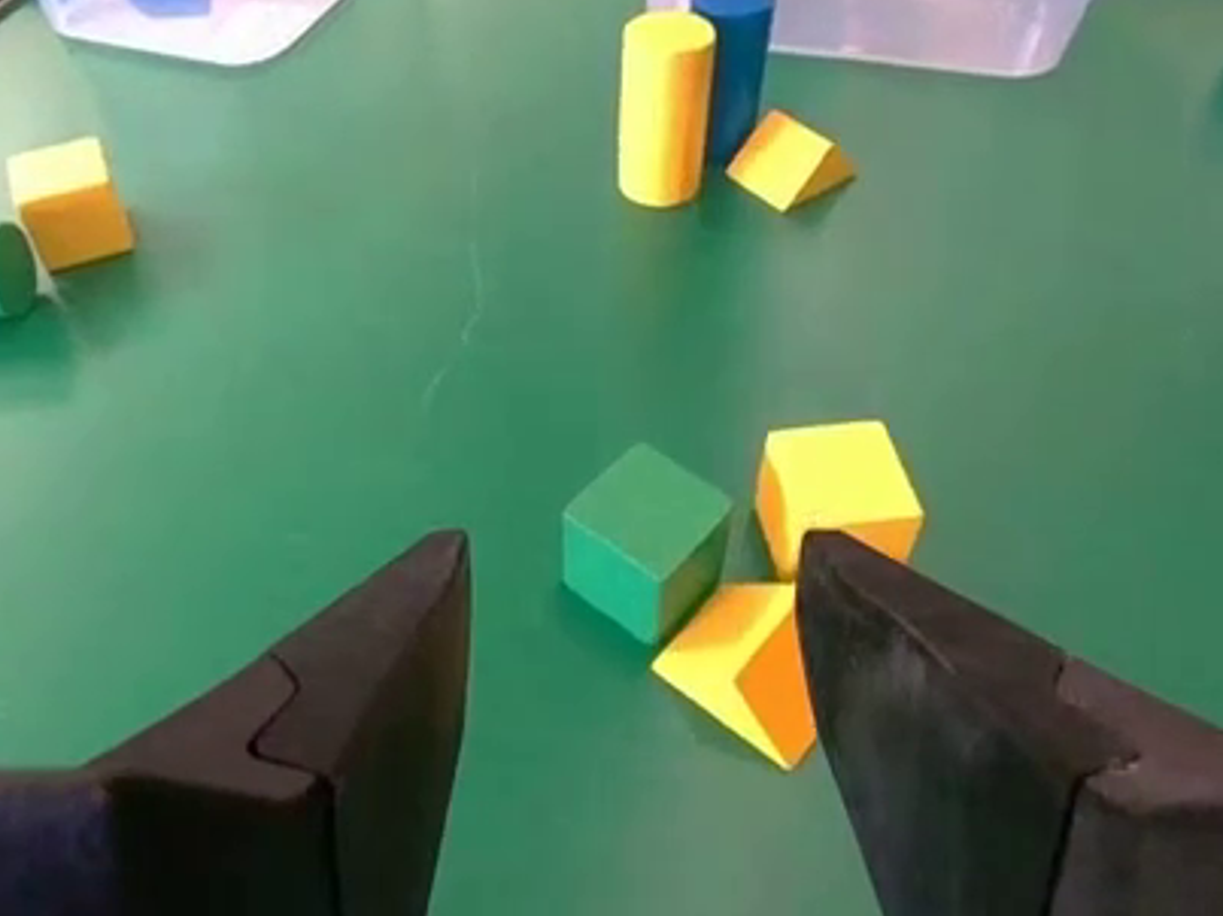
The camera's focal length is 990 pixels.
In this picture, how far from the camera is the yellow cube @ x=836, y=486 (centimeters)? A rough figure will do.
23 cm.

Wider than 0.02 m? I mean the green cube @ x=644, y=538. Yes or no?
Yes.

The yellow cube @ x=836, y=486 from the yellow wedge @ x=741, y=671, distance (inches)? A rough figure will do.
2 in.

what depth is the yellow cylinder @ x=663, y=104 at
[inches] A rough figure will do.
13 in.

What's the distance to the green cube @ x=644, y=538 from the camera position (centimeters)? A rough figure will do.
22 cm.

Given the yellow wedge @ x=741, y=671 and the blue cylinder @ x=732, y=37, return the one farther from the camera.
The blue cylinder.

